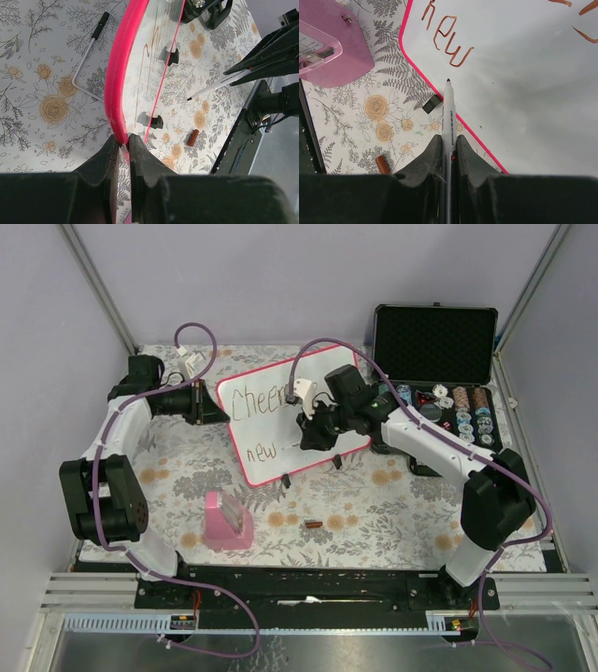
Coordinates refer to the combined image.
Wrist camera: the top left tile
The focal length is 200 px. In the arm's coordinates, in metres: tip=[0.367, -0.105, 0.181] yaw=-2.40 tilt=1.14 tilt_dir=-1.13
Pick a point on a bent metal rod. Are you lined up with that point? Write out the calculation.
Bent metal rod: pixel (83, 60)
Spot straight below the gripper: (64, 144)
Error right in the picture ≈ 0.019 m
Error up in the picture ≈ 0.130 m
Picture right, in the arm's axes = (cos(yaw), sin(yaw)) = (cos(-2.40), sin(-2.40)) = (-0.737, -0.675)
Picture up, in the arm's axes = (-sin(yaw), cos(yaw)) = (0.675, -0.737)
Move = error right × picture right + error up × picture up = 0.019 × (-0.737, -0.675) + 0.130 × (0.675, -0.737) = (0.074, -0.109) m
Target = tip + move = (0.367, -0.105) + (0.074, -0.109) = (0.441, -0.214) m
Length of the move = √(0.074² + (-0.109)²) = 0.132 m
Lined up (within 0.02 m)? 0.132 ≥ 0.02, so no
